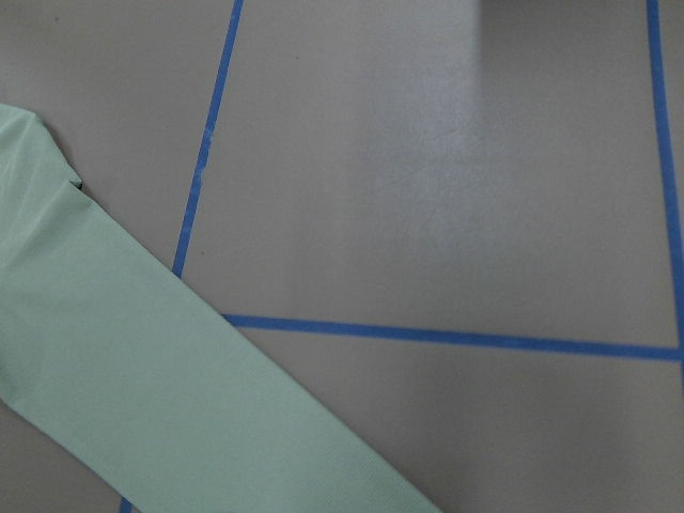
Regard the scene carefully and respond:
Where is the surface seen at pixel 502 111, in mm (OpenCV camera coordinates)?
(140, -126, 433)

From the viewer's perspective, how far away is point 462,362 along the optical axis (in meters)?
0.373

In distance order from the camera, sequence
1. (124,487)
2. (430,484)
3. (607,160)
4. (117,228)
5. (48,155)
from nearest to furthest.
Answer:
(430,484)
(124,487)
(607,160)
(117,228)
(48,155)

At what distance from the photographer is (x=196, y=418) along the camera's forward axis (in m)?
0.388

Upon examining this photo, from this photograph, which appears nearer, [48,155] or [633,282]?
[633,282]

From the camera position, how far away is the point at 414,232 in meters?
0.410

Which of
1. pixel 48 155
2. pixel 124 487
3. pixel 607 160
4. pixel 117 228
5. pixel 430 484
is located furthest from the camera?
pixel 48 155

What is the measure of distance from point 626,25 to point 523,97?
4.67 inches

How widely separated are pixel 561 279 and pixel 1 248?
1.620 ft

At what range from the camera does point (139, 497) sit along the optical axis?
37.6 cm

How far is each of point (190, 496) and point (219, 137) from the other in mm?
309

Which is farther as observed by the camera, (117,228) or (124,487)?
(117,228)

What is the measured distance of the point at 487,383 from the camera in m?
0.366

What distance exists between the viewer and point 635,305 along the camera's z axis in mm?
367

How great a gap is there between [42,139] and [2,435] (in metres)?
0.280

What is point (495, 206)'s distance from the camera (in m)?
0.407

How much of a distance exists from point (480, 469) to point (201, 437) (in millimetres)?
210

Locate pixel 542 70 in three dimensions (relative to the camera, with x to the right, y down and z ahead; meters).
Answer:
(0.177, -0.165, 0.440)

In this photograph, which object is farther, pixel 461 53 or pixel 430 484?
pixel 461 53

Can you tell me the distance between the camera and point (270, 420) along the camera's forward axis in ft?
1.246

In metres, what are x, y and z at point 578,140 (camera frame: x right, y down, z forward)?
(0.197, -0.096, 0.414)

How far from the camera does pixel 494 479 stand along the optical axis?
34.6cm

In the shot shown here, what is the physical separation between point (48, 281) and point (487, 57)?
1.475 feet
